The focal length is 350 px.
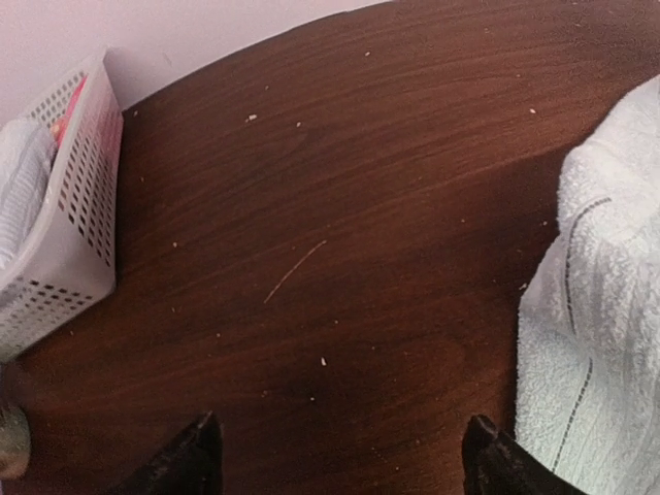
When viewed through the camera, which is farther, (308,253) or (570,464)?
(308,253)

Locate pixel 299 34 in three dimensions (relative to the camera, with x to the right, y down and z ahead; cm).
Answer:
(-5.0, -28.3, 37.5)

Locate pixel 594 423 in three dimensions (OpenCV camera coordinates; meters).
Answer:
(0.133, 0.086, 0.133)

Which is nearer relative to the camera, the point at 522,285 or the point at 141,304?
the point at 522,285

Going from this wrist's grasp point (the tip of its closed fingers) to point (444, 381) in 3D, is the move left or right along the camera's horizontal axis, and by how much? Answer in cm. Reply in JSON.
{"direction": "right", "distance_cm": 5.4}

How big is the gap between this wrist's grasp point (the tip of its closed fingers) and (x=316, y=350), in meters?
0.098

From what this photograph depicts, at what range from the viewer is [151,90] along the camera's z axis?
1.303 feet

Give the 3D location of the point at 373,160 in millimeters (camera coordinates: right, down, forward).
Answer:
(25, -71, 245)

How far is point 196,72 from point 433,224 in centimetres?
38.5

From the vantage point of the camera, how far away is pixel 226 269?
229 mm

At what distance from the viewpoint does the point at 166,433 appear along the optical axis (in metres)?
0.183

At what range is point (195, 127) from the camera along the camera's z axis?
1.060 ft

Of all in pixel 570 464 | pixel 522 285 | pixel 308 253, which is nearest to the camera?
pixel 570 464

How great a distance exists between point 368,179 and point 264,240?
0.083 m

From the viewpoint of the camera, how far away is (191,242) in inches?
9.81

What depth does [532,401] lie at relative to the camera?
147 millimetres

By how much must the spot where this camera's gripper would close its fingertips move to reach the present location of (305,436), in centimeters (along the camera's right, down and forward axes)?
(-1.9, 4.2, 7.5)

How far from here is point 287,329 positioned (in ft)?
0.655

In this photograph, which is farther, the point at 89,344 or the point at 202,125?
the point at 202,125

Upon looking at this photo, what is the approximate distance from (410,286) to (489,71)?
0.740 ft

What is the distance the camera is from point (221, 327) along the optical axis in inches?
8.27

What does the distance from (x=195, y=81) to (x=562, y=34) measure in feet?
1.481

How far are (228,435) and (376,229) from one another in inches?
6.11

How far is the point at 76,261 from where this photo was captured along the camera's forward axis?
0.190 meters

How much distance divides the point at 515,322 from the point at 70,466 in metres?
0.333

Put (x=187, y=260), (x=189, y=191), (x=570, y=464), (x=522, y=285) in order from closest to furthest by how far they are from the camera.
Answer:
(x=570, y=464) < (x=522, y=285) < (x=187, y=260) < (x=189, y=191)

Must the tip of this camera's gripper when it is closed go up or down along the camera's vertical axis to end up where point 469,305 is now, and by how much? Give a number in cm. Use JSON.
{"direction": "up", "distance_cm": 2.7}
